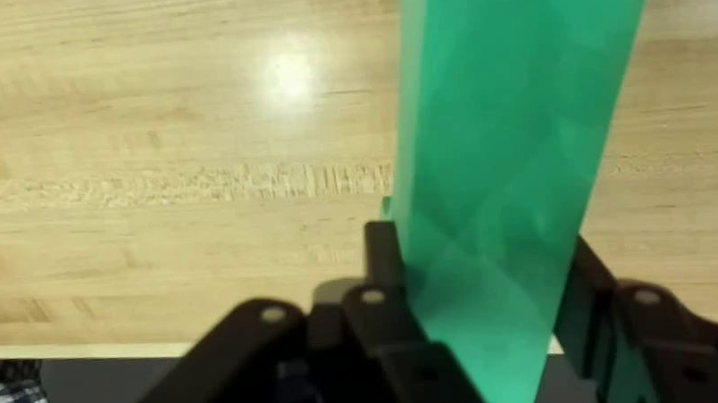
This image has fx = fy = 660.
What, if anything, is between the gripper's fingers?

A long green block-like object

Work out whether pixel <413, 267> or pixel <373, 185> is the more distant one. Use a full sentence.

Of pixel <413, 267> and pixel <373, 185>, the one sitting further away is pixel <373, 185>.

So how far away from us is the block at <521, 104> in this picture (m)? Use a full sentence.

In camera coordinates, the block at <521, 104> has a depth of 0.117 m.

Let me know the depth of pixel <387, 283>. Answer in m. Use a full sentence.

Relative to the camera, pixel <387, 283> sits at a depth of 0.132 m.

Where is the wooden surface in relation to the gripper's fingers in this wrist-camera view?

The wooden surface is behind the gripper's fingers, filling most of the background.

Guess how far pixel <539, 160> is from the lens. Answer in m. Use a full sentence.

Relative to the camera, pixel <539, 160> sits at a depth of 0.123 m.

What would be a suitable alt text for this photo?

A black robotic gripper with a green block-shaped object between its fingers, in front of a light wooden tabletop.

